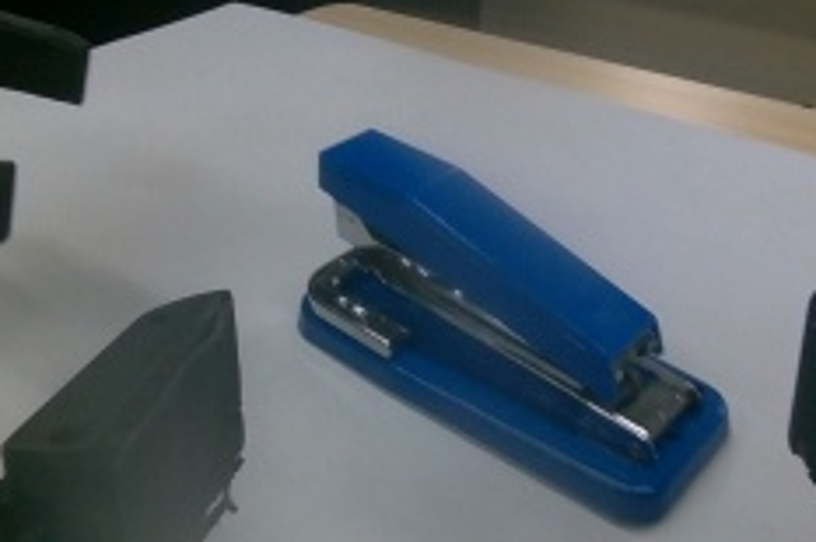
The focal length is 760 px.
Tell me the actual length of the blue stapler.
About 128 mm.

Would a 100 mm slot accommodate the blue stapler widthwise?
Yes.

